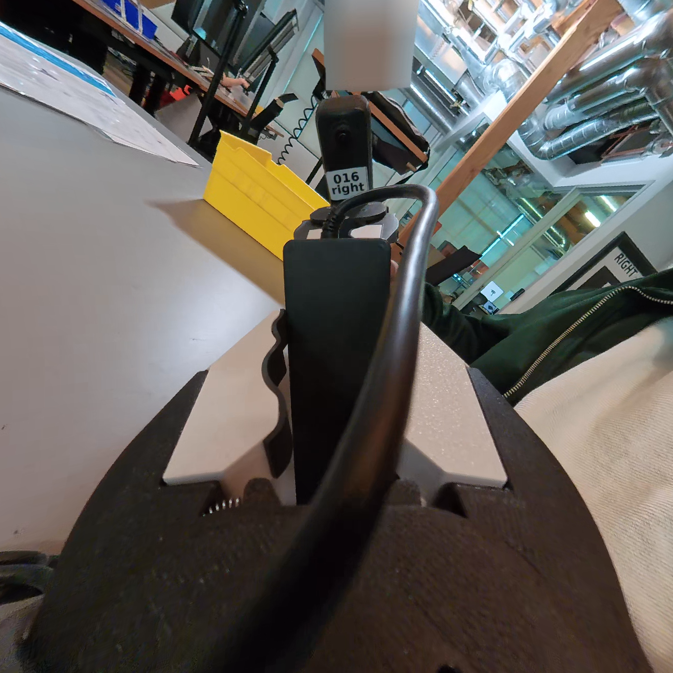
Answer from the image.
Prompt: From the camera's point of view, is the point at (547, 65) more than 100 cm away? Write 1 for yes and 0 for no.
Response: 1

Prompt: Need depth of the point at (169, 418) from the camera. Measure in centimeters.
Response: Approximately 7.5 cm.

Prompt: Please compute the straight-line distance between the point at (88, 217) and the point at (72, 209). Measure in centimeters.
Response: Looks like 1.2 cm.

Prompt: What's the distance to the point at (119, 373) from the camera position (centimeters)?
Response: Somewhere near 17.3 cm.

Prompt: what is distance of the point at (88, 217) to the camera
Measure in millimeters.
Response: The camera is 255 mm from the point at (88, 217).

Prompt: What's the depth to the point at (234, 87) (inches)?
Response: About 135.9 in.

